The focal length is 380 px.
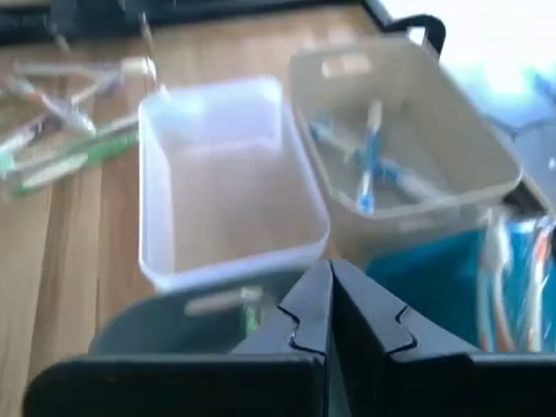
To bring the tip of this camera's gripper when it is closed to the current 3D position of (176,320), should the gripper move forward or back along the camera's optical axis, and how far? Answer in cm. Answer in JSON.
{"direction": "forward", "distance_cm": 12.3}

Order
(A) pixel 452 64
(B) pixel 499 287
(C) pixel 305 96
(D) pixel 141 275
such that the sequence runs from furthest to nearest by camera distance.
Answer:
(A) pixel 452 64 → (C) pixel 305 96 → (D) pixel 141 275 → (B) pixel 499 287

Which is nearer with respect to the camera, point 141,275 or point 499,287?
point 499,287

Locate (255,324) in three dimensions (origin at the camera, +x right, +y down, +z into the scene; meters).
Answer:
(-0.013, 0.071, 0.230)

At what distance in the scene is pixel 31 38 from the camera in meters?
0.499

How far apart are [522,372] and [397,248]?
0.249 meters

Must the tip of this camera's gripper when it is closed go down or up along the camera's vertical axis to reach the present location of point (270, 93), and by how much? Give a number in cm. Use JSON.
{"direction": "up", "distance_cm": 12.6}

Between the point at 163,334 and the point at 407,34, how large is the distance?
18.11 inches

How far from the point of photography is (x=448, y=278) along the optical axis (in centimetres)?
28.9

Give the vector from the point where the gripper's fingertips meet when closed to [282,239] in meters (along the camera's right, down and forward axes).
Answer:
(-0.013, 0.008, 0.214)

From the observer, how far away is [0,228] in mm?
339

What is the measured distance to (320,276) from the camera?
90 mm

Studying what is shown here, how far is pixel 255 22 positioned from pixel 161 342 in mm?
454

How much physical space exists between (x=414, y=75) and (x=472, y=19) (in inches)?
89.78

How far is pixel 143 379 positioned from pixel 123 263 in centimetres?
30.5

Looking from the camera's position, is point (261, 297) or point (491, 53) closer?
point (261, 297)

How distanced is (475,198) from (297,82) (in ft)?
0.651

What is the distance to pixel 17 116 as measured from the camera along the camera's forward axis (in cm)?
42.4

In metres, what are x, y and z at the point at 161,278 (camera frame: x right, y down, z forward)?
(-0.071, 0.043, 0.235)

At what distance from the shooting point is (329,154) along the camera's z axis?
363 mm

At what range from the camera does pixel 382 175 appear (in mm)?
333

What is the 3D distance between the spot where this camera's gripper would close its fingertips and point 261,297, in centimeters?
13.4

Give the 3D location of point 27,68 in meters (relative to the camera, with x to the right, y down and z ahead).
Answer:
(-0.304, -0.169, 0.468)

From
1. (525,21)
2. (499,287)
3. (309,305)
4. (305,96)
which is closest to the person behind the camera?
(309,305)

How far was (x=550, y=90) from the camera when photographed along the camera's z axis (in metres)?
1.734

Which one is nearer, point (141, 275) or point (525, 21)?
point (141, 275)

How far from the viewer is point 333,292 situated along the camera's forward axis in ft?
0.269
